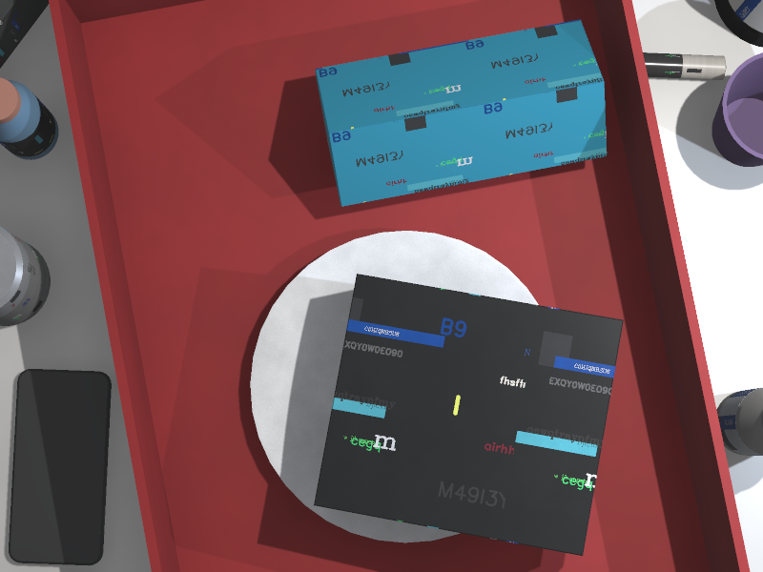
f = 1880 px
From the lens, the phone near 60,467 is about 1.4 m away.
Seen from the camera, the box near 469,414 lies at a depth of 1.3 m.
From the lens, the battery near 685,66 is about 1.4 m away.
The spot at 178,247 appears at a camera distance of 1.4 m.
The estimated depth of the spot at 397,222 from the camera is 1.4 m.
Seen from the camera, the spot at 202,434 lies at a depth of 1.4 m.
